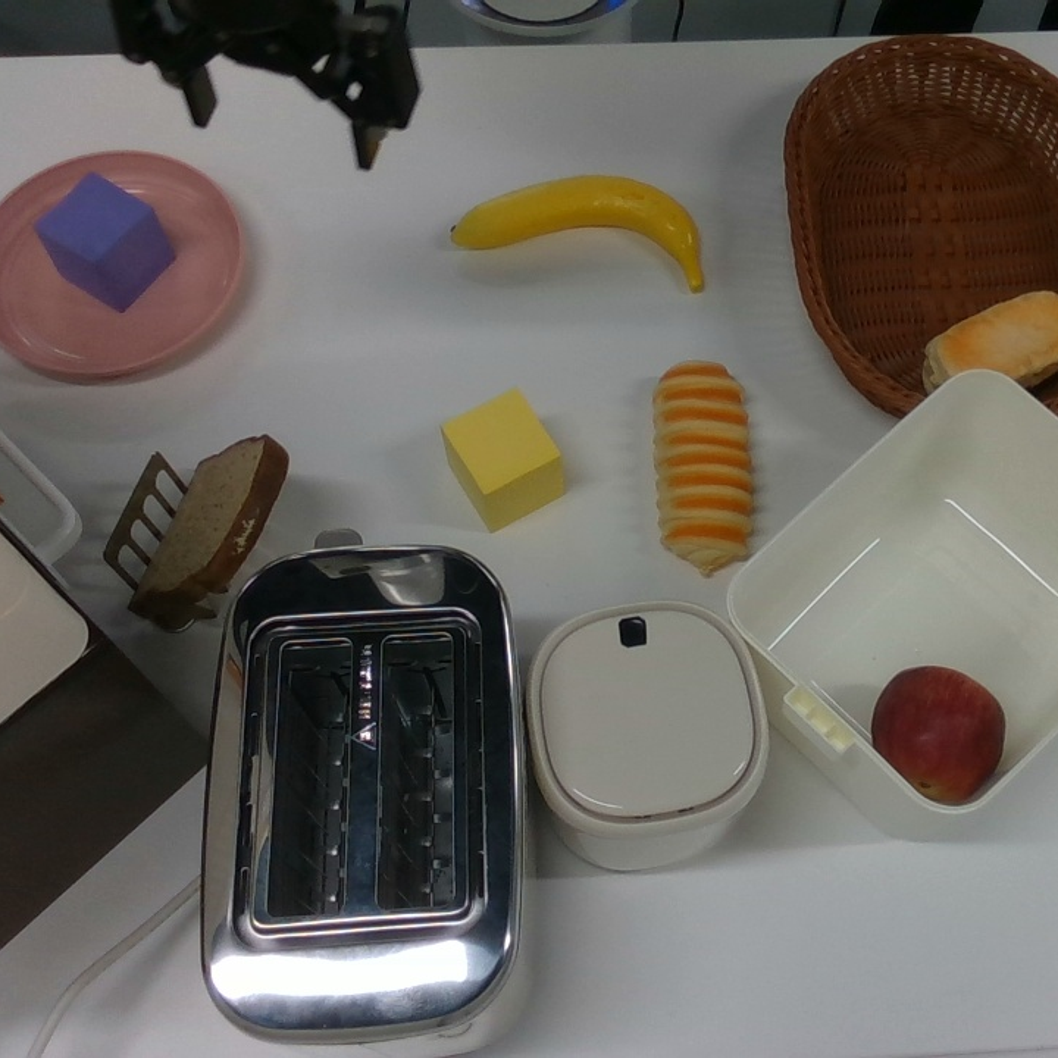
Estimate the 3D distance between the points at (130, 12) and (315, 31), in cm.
9.7
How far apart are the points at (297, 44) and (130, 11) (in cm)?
8.5
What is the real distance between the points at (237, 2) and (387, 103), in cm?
9.3
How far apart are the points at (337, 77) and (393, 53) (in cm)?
3.8
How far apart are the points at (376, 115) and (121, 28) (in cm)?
13.0
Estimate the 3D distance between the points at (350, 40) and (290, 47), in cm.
3.0
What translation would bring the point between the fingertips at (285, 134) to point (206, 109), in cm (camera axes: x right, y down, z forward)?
-4.2, -1.2, -0.6
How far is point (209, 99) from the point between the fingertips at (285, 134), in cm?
4.4
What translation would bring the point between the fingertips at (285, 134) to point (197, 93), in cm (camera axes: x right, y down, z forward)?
-4.1, -1.5, -2.2
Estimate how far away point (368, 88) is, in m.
0.674
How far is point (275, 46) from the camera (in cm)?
62.6
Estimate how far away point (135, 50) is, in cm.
66.5
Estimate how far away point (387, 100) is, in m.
0.653
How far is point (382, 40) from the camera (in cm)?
62.4
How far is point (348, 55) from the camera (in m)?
0.663
